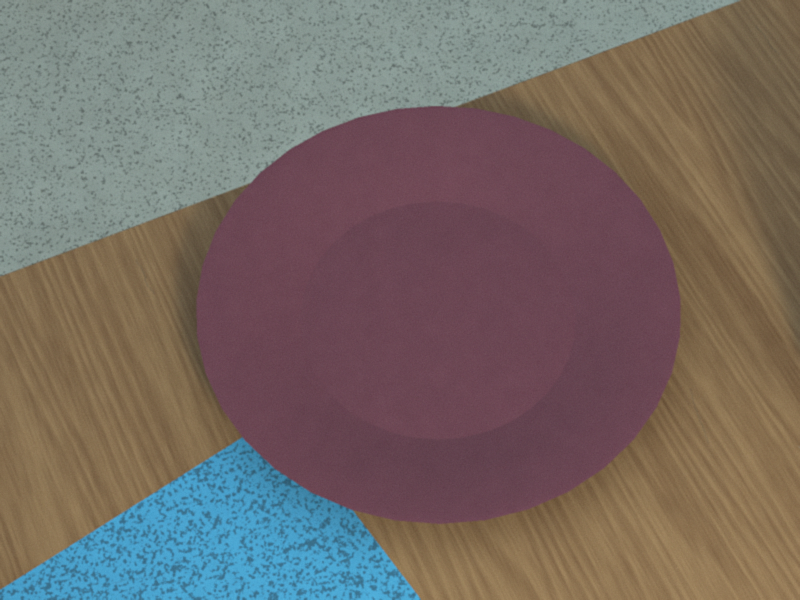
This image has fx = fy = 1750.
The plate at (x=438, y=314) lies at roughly 95 centimetres from the camera.
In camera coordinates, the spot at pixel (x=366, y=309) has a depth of 96 centimetres.
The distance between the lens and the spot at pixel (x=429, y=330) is 95 centimetres.
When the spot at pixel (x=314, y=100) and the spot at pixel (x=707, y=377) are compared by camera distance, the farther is the spot at pixel (x=314, y=100).
